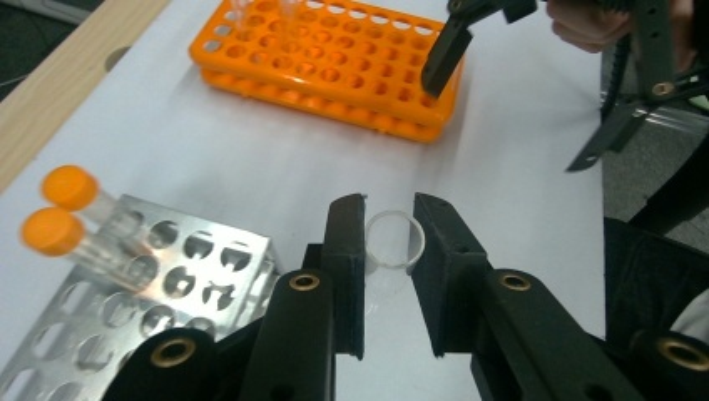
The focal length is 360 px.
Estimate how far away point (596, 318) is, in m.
0.284
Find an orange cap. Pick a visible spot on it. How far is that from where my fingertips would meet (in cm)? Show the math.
Where the fingertips would meet: at (385, 224), depth ≈ 11.4 cm
Orange cap: at (52, 229), depth ≈ 16.1 cm
Ahead = object depth − fingertip depth = 16.1 − 11.4 = 4.7 cm
Right of the fingertips ≈ -14.5 cm
Down from the fingertips ≈ 0.6 cm
Distance = √(ahead² + right² + down²) = √(4.7² + (-14.5)² + 0.6²) = 15.3 cm
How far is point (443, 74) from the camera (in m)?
0.220
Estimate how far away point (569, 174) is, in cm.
34.3
